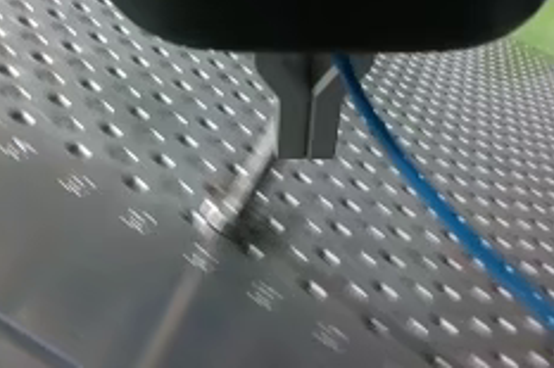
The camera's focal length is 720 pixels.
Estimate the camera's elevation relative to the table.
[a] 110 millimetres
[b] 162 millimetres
a
